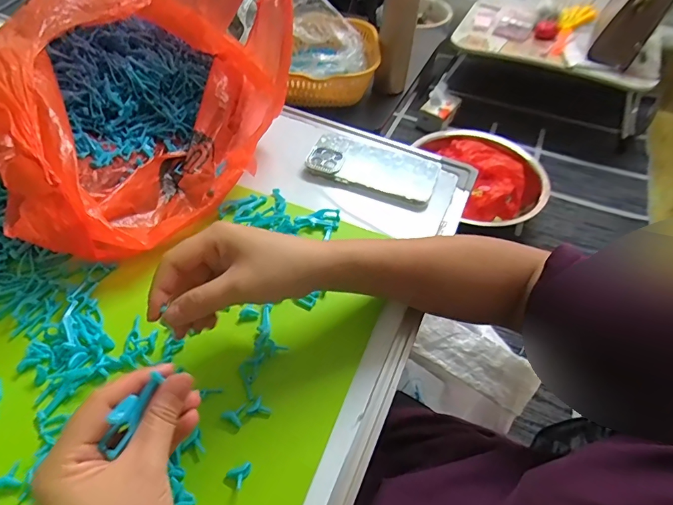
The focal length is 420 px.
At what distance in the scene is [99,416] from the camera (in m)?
0.232

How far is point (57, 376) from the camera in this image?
337 mm

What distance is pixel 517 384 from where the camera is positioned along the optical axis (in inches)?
21.37

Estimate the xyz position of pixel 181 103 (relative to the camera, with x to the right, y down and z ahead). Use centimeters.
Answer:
(-20.8, -20.1, 55.6)

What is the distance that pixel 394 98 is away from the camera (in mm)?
822

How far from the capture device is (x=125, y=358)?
14.04 inches

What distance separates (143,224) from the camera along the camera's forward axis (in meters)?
0.438

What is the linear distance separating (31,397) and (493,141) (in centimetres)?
116.4

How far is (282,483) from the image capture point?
0.324 meters

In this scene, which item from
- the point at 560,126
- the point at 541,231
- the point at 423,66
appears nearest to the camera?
the point at 541,231

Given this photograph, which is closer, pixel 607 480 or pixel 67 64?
pixel 607 480

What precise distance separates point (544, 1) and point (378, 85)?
2.204 ft

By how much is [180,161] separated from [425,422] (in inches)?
16.28

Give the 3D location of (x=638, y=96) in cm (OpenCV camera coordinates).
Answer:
(84.2, -43.7, 122.9)

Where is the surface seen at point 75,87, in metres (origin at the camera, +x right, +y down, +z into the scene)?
(-0.320, -0.202, 0.499)

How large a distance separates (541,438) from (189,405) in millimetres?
746

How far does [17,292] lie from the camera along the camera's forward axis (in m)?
0.380

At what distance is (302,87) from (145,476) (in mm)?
631

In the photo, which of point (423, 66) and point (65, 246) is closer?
point (65, 246)

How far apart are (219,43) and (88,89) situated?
0.174m

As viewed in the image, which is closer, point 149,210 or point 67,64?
point 149,210

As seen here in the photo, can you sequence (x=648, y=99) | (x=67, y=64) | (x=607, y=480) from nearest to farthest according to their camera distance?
(x=607, y=480) < (x=67, y=64) < (x=648, y=99)

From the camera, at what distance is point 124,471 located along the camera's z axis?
0.727ft
